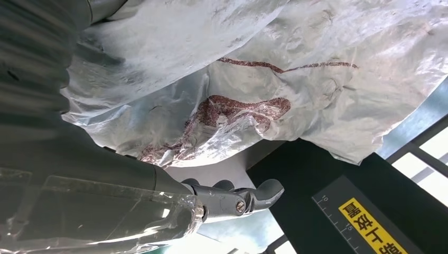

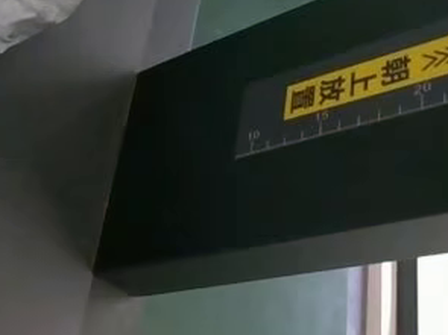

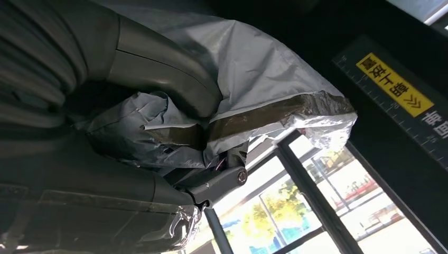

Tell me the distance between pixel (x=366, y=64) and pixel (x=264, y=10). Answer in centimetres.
13.8 cm.
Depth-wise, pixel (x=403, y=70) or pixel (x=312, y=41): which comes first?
Pixel (x=403, y=70).
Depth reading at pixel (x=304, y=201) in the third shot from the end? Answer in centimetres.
27.5 cm.
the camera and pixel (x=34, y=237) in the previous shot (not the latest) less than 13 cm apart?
No.
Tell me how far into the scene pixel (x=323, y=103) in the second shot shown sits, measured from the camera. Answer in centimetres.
30.4 cm.
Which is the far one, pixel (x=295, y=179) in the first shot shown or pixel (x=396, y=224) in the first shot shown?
Pixel (x=295, y=179) in the first shot shown.
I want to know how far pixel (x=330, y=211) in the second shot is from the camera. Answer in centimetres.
27.4 cm.
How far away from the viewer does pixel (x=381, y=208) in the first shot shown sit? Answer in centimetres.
23.4 cm.
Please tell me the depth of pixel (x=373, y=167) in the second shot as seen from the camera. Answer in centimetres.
27.2 cm.
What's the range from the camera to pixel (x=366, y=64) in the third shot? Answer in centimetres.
25.9 cm.
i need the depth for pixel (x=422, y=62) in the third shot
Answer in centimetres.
22.8 cm.
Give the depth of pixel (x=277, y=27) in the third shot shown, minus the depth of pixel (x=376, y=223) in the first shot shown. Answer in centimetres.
8.9 cm.
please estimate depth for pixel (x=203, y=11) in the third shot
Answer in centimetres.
25.5 cm.
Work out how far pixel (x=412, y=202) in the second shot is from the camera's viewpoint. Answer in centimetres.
25.5 cm.
